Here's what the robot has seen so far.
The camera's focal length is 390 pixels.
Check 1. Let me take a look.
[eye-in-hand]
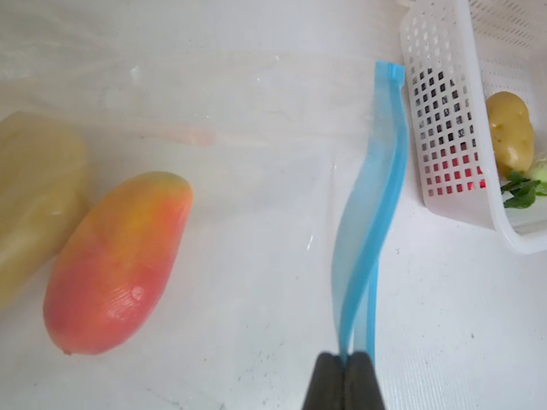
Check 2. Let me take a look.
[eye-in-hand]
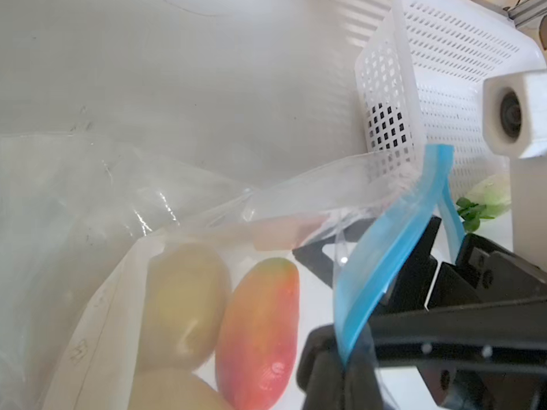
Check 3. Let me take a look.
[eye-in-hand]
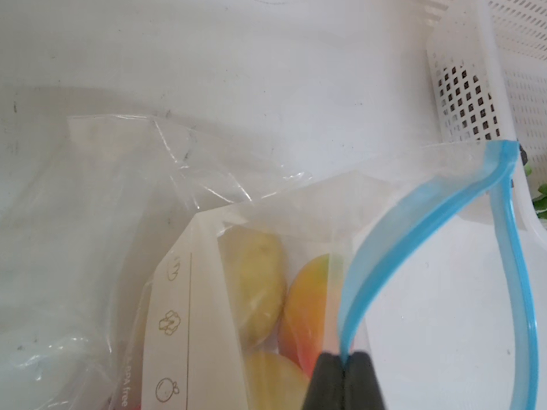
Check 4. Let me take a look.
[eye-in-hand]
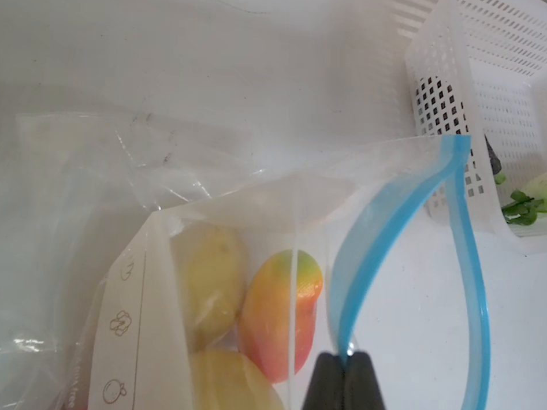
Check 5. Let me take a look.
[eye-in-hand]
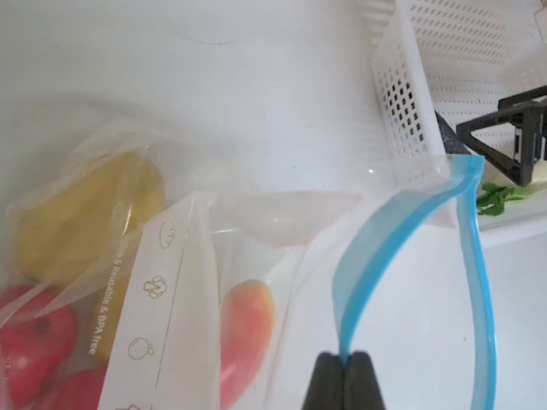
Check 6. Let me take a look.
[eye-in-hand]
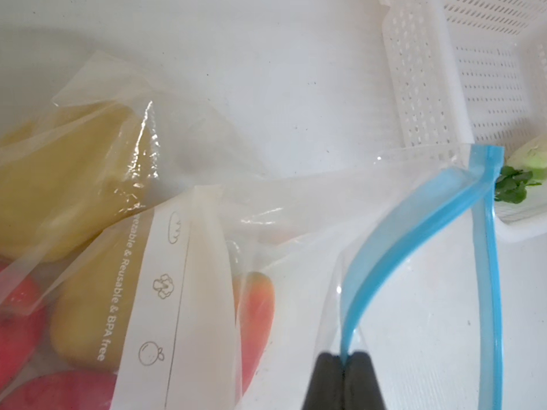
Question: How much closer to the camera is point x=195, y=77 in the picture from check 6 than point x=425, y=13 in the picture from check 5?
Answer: 0.093 m.

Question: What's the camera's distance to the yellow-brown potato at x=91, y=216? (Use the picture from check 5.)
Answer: 0.261 m.

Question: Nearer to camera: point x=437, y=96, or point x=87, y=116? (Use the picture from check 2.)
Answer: Point x=87, y=116.

